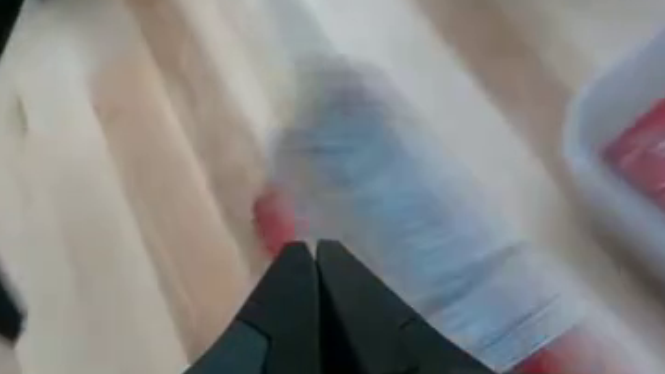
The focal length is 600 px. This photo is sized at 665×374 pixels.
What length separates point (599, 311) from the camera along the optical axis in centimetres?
23.2

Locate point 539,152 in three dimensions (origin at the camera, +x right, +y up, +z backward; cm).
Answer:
(8.5, 1.5, -26.6)

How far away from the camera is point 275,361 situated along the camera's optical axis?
0.064m

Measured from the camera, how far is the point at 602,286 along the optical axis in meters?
0.236

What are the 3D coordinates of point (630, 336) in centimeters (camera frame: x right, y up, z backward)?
(10.1, -5.1, -22.6)

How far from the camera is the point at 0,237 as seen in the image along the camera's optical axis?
31.4cm

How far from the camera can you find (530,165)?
0.264m

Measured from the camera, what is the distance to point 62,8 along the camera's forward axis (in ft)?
1.223

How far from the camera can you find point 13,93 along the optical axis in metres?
0.355

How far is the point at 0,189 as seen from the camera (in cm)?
32.8

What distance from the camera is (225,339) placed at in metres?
0.069

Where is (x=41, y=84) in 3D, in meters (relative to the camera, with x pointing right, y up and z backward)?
(-0.182, 0.064, -0.351)

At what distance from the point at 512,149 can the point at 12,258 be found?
25.9 centimetres
